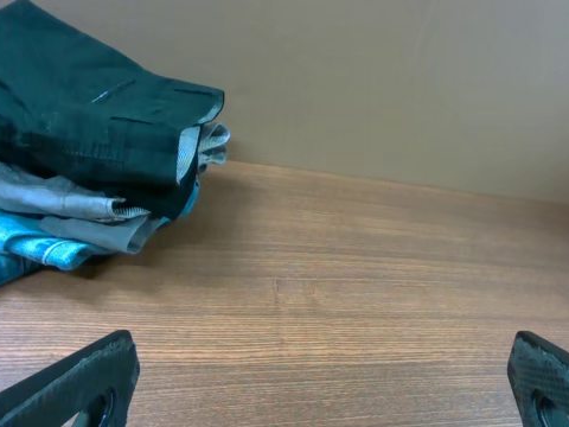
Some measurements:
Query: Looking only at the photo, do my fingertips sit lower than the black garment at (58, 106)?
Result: yes
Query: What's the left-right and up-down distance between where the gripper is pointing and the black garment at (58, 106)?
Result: left by 201mm, up by 19mm
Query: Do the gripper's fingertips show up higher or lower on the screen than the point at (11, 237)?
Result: lower
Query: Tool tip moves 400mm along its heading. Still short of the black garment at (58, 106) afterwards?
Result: no
